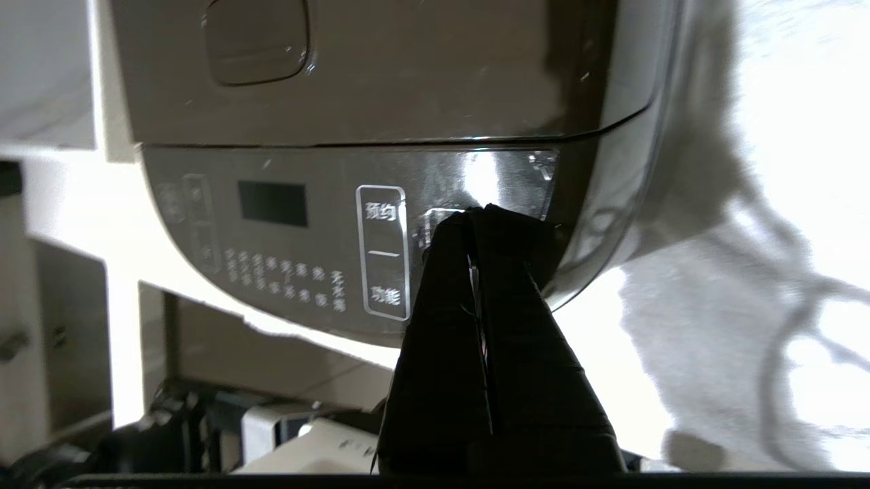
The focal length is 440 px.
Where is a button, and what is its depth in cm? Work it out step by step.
Location: (382, 221)
Edge pixels: (380, 185), (386, 317)
Apparent span = sqrt((386 - 380)**2 + (317 - 185)**2) = 132 px
Physical span ~ 4.5 cm
Depth = focal length * physical span / apparent span = 440 * 4.5 / 132 = 15.0 cm
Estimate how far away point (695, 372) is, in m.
0.27
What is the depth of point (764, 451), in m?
0.26
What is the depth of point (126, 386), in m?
0.74
